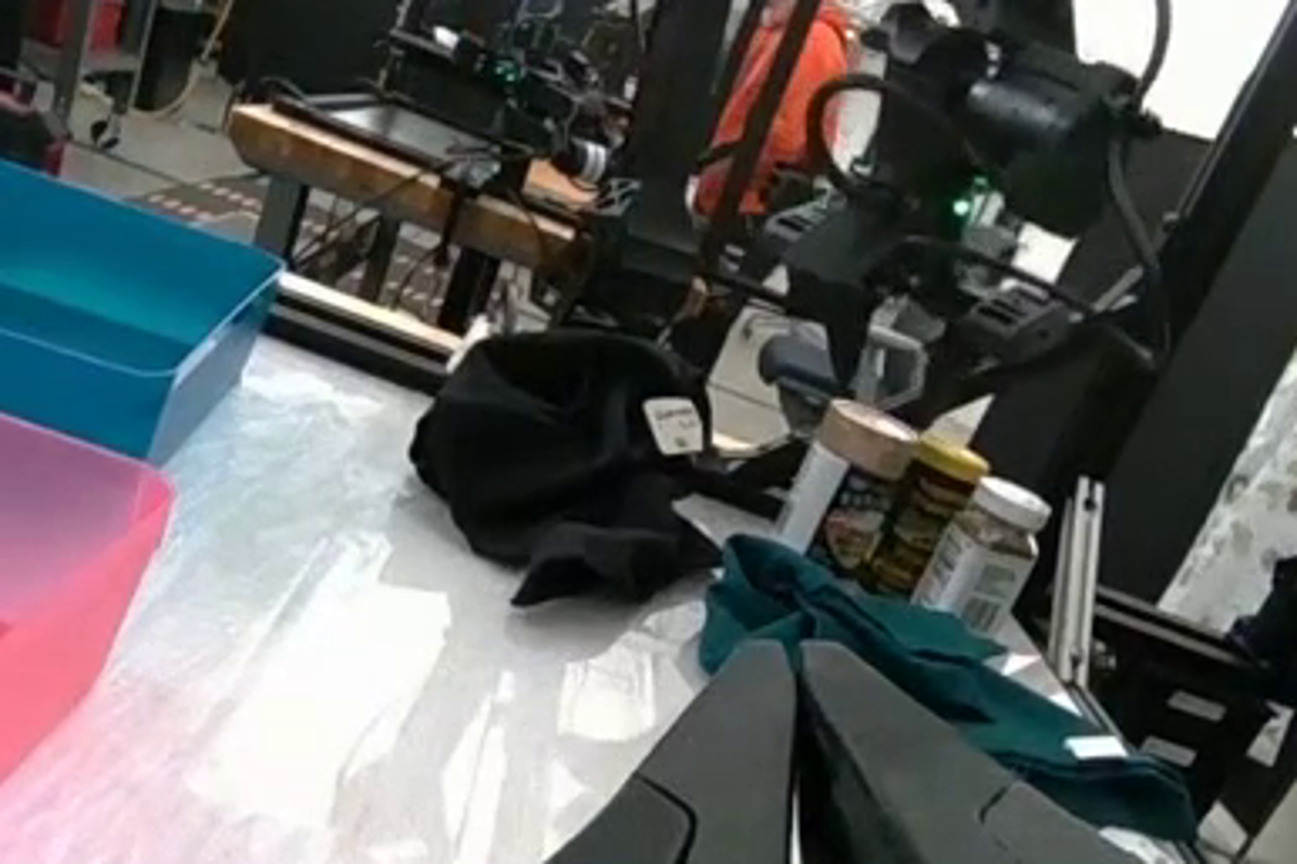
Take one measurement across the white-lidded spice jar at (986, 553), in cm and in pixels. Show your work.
Real size ≈ 5.3 cm
Endpoints: (945, 533), (1026, 574)
Size in pixels = √((1026 − 945)² + (574 − 533)²) = 91 px
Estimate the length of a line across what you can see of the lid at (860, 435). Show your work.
Real size ≈ 5.9 cm
Endpoints: (823, 417), (908, 459)
Size in pixels = √((908 − 823)² + (459 − 417)²) = 95 px
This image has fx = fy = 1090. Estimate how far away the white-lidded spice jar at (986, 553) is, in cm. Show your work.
Distance = focal length × real size ÷ size in pixels = 1090 × 5.3 ÷ 91 = 63.5 cm
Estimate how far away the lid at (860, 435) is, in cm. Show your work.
Distance = focal length × real size ÷ size in pixels = 1090 × 5.9 ÷ 95 = 67.7 cm
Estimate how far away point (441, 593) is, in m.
0.499
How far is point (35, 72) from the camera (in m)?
3.643
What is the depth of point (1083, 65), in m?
0.492
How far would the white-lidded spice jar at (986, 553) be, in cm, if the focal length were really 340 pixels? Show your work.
Distance = focal length × real size ÷ size in pixels = 340 × 5.3 ÷ 91 = 19.8 cm
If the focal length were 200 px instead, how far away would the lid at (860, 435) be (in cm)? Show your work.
Distance = focal length × real size ÷ size in pixels = 200 × 5.9 ÷ 95 = 12.4 cm
